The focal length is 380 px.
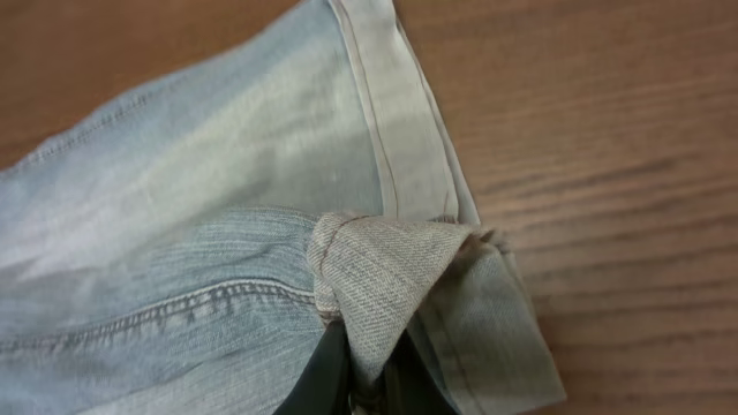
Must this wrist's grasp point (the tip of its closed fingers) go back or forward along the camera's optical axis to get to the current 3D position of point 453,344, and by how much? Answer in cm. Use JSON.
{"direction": "forward", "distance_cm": 6.3}

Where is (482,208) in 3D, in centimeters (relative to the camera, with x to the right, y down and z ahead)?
(5.5, 0.1, 17.6)

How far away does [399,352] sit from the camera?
7.4cm

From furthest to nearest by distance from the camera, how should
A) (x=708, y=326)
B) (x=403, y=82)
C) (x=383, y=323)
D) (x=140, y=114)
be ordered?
(x=140, y=114) → (x=403, y=82) → (x=708, y=326) → (x=383, y=323)

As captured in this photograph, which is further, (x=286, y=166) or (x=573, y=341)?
(x=286, y=166)

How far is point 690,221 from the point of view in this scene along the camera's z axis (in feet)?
0.484

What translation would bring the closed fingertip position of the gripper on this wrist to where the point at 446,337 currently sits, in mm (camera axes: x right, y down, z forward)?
(35, 21, 63)

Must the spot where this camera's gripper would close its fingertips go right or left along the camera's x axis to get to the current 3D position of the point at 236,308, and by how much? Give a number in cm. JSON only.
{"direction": "left", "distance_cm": 6.7}

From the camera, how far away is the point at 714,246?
5.63 inches

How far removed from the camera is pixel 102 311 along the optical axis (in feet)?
0.762

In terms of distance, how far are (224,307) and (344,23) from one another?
178 mm

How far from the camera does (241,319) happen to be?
0.194 metres

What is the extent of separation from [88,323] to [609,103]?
31.7 centimetres

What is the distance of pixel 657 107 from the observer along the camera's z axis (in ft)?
0.533

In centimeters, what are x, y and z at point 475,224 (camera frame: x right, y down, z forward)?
(5.1, 0.8, 17.4)

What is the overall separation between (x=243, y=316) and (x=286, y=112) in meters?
0.120

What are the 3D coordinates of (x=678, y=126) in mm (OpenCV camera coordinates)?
(133, -34, 158)

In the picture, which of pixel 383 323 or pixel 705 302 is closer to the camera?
pixel 383 323

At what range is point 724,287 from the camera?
139 millimetres

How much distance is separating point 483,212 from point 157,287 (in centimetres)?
19.0

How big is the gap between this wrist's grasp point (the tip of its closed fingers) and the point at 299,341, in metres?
0.098

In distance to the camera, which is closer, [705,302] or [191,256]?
[705,302]

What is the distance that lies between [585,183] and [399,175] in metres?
0.085

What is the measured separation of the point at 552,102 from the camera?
17.8 centimetres

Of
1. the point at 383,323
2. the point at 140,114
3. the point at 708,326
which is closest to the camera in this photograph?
the point at 383,323

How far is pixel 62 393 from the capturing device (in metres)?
0.223

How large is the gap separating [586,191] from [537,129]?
36 mm
